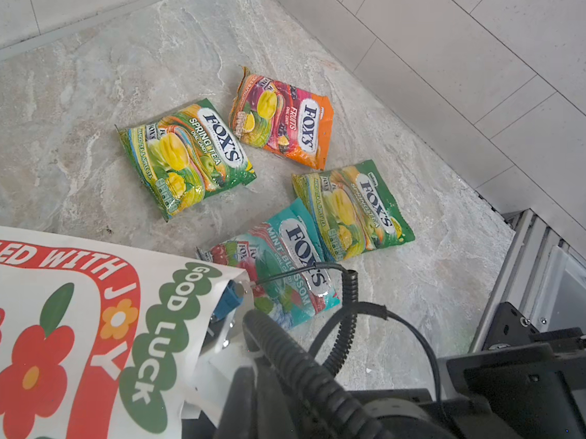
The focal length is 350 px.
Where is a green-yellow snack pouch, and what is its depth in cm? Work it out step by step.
Pixel: (346, 196)
Opposite edges: (333, 170), (372, 249)
Apparent span = √((372 - 333)² + (249 - 170)²) = 88 px
True span ≈ 12.1 cm
Depth = focal length × true span / apparent span = 350 × 12.1 / 88 = 48.1 cm
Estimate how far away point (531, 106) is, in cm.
57.3
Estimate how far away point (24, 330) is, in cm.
15.5
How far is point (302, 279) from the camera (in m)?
0.417
